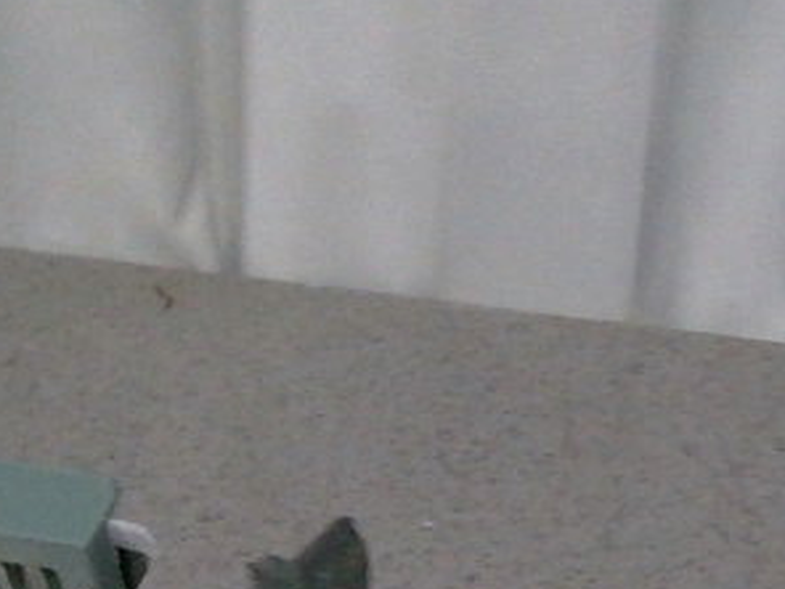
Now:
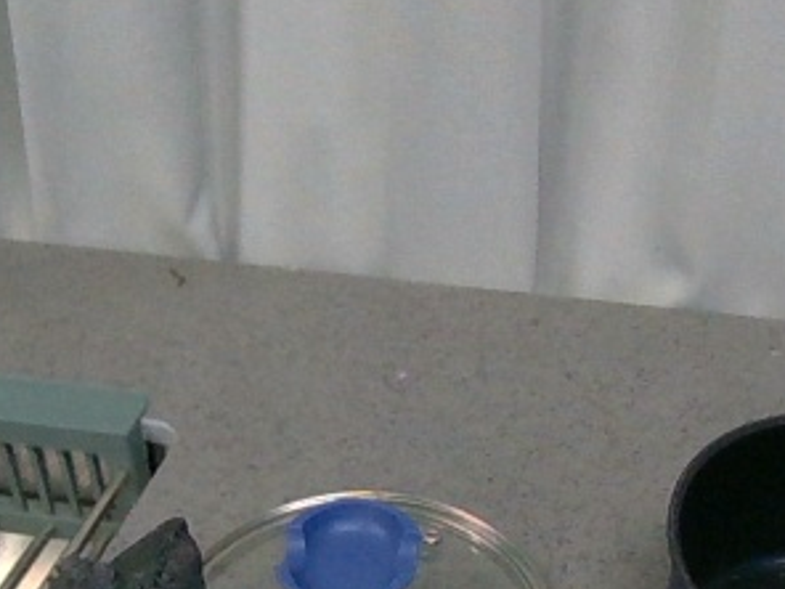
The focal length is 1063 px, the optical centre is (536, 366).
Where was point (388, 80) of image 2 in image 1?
[446, 43]
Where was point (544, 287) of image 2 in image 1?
[643, 314]
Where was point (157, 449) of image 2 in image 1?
[133, 560]
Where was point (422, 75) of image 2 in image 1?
[495, 37]
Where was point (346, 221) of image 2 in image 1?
[384, 227]
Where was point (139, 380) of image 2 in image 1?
[107, 456]
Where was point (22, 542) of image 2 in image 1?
out of view
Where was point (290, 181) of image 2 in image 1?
[311, 175]
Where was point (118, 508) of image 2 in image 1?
out of view
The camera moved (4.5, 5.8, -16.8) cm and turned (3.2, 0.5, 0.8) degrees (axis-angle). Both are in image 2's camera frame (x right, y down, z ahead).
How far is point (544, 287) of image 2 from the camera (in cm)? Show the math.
Match in image 1: (643, 314)
Lens distortion: small
With the camera's turn undone = (643, 314) rotated by (-3.2, -0.5, -0.8) degrees = (633, 372)
Disparity in x = 633 - 544 = 89 px
Pixels from centre = 633 - 536 = 97 px
Depth = (focal length * move right - pixels from centre * move ahead) / disparity = (1063 * 4.5 - 97 * (-16.8)) / 89 = (4783.5 - (-1629.6)) / 89 = 6413.1 / 89 = 72.1 cm
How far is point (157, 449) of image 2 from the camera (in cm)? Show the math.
Match in image 1: (133, 560)
Lens distortion: small
With the camera's turn undone = (133, 560) rotated by (-3.2, -0.5, -0.8) degrees = (121, 629)
Disparity in y = 629 - 449 = 180 px
Pixels from centre = 629 - 366 = 263 px
Depth = (focal length * move down - pixels from centre * move ahead) / disparity = (1063 * 5.8 - 263 * (-16.8)) / 180 = (6165.4 - (-4418.4)) / 180 = 10583.8 / 180 = 58.8 cm
